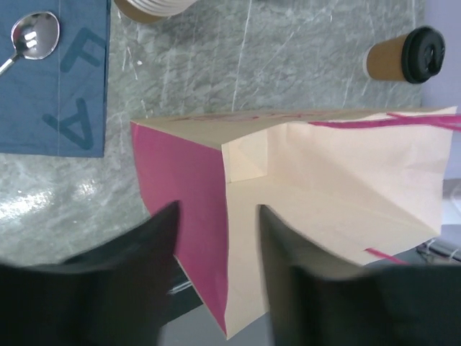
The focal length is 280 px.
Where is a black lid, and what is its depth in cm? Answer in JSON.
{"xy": [423, 54], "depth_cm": 43.8}
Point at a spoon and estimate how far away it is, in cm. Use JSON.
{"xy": [36, 32], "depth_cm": 28.7}
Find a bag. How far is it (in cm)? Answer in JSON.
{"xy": [263, 155], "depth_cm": 45.9}
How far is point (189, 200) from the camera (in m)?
0.183
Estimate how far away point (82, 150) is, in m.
0.343
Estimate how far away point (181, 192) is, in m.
0.192
